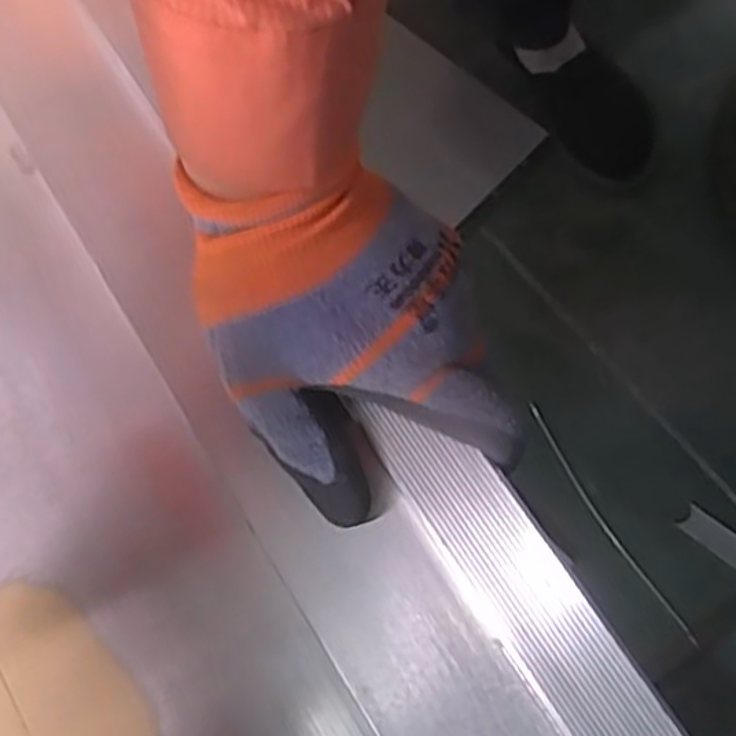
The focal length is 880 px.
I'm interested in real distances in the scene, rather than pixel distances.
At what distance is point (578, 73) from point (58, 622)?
2.902 ft

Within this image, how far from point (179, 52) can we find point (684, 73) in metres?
0.901

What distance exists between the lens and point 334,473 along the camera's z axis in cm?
31.4

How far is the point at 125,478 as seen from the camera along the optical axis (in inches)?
13.97

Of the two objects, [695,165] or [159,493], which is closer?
[159,493]

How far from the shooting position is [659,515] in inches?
33.86

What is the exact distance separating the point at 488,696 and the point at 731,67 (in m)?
0.902

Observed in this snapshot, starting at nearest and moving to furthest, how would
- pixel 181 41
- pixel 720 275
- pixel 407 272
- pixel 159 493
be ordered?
pixel 181 41
pixel 407 272
pixel 159 493
pixel 720 275

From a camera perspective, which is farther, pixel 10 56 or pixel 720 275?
pixel 720 275

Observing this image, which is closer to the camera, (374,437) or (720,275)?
(374,437)

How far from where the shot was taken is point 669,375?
90.0cm

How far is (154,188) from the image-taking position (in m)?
0.384

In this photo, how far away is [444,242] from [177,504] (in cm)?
14.5

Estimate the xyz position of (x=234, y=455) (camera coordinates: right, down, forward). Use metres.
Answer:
(-0.052, 0.034, 0.345)

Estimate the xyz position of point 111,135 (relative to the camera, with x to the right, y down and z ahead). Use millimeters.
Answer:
(-111, -101, 398)

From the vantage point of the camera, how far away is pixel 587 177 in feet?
3.220

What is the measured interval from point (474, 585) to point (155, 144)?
9.13 inches

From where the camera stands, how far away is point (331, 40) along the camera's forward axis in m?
0.251

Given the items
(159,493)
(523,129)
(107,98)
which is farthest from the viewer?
(523,129)

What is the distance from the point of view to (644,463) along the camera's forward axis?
2.883ft

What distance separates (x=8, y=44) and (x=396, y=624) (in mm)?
318

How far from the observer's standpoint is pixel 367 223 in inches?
12.35

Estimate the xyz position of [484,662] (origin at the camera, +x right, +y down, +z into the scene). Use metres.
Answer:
(0.041, 0.105, 0.306)
